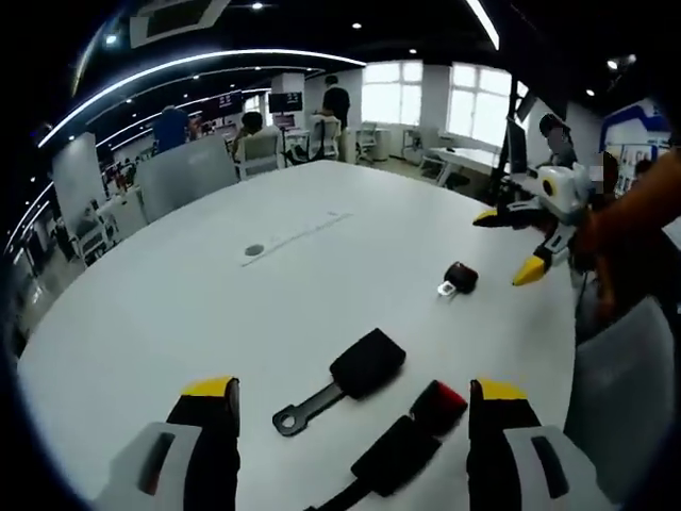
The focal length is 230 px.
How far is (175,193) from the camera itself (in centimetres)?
70.0

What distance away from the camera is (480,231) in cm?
50.2

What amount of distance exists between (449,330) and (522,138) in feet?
3.14

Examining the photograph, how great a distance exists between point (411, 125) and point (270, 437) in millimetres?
4790

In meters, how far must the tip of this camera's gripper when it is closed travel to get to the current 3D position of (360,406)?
0.12

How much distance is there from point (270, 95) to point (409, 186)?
342.8cm

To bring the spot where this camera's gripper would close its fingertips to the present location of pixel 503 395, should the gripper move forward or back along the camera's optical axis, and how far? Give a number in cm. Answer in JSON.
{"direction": "back", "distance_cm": 4.4}

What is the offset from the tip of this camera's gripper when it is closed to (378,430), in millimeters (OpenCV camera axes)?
(23, 98, 70)

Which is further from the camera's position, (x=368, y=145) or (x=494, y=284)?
(x=368, y=145)

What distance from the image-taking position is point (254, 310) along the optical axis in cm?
30.6

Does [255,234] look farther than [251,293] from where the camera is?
Yes

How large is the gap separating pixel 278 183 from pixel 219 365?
2.388ft

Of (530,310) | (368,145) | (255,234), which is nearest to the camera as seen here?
(530,310)

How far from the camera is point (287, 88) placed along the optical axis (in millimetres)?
4131

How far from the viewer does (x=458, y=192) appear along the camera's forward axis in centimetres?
216.0

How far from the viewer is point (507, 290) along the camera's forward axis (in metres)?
0.34

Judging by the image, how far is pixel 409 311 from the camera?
0.31 metres

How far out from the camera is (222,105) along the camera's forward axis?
82.00 inches

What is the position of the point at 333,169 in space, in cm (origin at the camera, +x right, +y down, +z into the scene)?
(-8.3, -46.3, 92.5)

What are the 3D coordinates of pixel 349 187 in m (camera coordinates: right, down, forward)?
(-0.009, -0.288, 0.716)

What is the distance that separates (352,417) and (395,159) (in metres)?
4.77

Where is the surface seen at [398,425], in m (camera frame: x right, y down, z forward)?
(0.041, 0.134, 0.164)

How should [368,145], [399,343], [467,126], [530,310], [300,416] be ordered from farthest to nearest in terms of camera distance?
[368,145], [467,126], [530,310], [399,343], [300,416]

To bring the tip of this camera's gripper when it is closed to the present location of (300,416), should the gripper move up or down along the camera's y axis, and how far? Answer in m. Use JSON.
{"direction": "down", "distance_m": 0.085}

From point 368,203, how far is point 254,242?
1.060ft

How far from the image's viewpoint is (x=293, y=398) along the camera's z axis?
0.690 feet

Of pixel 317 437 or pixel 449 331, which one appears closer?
pixel 317 437
